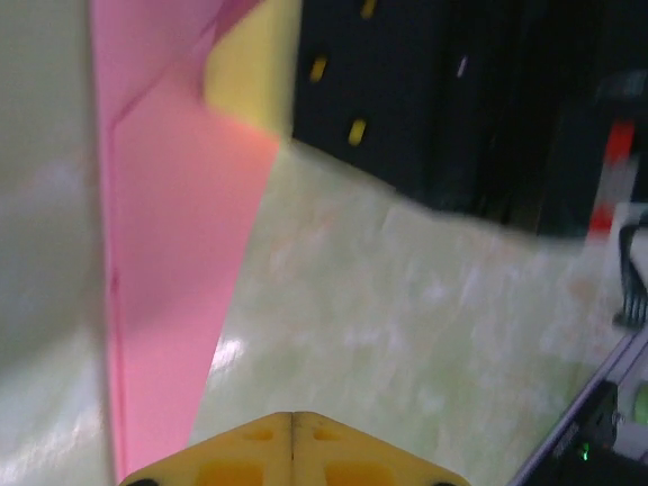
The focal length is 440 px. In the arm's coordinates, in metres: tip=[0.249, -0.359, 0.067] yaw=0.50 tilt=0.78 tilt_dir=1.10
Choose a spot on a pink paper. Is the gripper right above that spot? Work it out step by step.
Pink paper: pixel (183, 171)
Where the gripper would land: (183, 351)
Error right in the image ≈ 0.000 m
Error up in the image ≈ 0.055 m
Image right, in the arm's axes = (cos(yaw), sin(yaw)) = (cos(0.50), sin(0.50)) = (0.878, 0.479)
Image up, in the arm's axes = (-sin(yaw), cos(yaw)) = (-0.479, 0.878)
Move = error right * image right + error up * image up = 0.000 * (0.878, 0.479) + 0.055 * (-0.479, 0.878) = (-0.026, 0.048) m
Target = tip + move = (0.249, -0.359) + (-0.026, 0.048) = (0.223, -0.311) m
Length of the move = sqrt((-0.026)^2 + 0.048^2) = 0.055 m
Lined up (within 0.02 m)? 0.055 >= 0.02, so no
